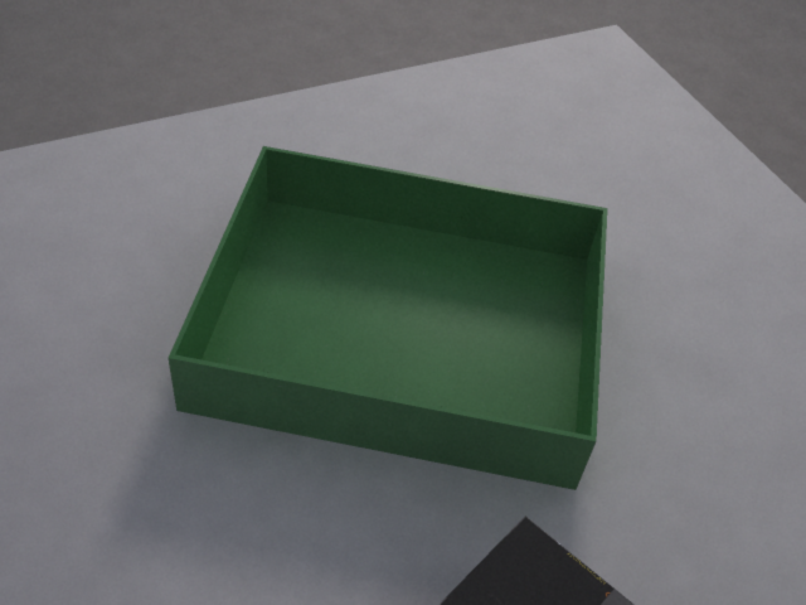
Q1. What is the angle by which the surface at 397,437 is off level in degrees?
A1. 90

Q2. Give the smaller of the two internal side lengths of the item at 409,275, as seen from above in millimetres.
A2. 211

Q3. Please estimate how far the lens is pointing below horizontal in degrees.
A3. 48

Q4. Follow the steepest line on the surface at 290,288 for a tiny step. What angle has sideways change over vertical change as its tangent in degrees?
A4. 90

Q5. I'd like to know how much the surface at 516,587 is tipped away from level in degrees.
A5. 0

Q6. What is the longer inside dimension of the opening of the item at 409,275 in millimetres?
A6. 264

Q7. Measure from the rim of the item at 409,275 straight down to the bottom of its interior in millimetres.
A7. 54

